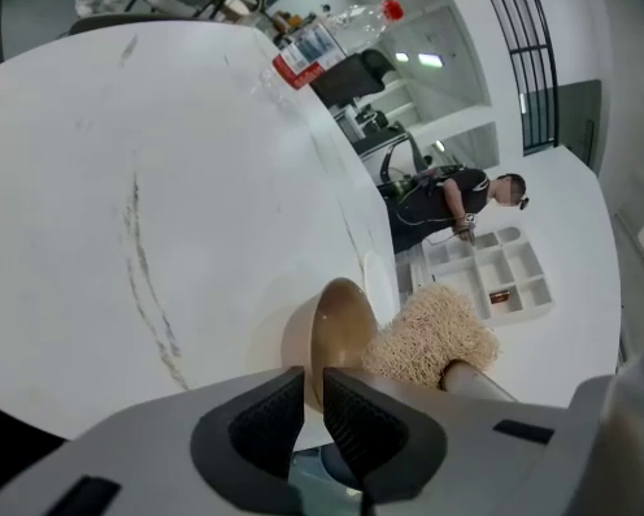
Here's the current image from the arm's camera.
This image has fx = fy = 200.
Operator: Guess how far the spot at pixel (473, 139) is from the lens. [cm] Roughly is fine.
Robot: 312
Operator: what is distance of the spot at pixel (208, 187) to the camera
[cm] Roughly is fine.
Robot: 13
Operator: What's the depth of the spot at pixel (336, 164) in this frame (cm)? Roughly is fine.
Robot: 40
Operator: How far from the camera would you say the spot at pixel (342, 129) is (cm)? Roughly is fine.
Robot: 249
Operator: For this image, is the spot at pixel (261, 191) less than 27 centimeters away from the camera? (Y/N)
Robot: Y
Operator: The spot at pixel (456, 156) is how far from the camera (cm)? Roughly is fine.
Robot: 466
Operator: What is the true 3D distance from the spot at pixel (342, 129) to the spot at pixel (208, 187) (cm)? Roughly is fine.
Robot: 296
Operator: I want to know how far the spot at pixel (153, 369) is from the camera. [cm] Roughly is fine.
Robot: 7
